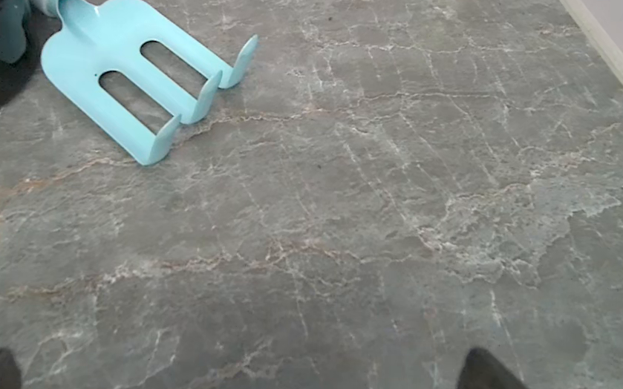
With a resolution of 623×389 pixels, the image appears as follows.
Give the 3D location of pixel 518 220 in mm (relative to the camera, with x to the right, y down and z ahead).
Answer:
(83, 7, 228)

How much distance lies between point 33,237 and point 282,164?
0.331 ft

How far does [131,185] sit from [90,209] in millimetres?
18

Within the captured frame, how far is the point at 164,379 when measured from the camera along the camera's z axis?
0.16m

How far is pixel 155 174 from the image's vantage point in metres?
0.20

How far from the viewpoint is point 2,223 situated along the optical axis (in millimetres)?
173

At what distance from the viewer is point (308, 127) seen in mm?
227

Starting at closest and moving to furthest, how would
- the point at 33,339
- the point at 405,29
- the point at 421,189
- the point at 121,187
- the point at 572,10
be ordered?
the point at 33,339, the point at 121,187, the point at 421,189, the point at 405,29, the point at 572,10

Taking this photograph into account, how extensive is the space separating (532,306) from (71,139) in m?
0.19

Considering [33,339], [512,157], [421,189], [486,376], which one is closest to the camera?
[486,376]

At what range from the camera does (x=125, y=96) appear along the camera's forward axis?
20.9cm

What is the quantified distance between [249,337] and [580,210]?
6.00 inches

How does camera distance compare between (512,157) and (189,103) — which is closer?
(189,103)

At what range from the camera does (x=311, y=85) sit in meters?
0.24

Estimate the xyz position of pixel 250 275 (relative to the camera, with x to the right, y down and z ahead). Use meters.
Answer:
(-0.023, 0.026, 0.188)

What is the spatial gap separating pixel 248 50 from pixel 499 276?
0.14m

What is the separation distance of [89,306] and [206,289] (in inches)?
1.58

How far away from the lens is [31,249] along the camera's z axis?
172mm

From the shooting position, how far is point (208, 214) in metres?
0.20

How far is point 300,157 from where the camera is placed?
0.716 ft

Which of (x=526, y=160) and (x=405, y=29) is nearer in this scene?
(x=526, y=160)

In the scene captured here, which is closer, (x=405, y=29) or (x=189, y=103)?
(x=189, y=103)

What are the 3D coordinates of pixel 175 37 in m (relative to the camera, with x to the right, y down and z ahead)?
(-0.066, -0.071, 0.228)
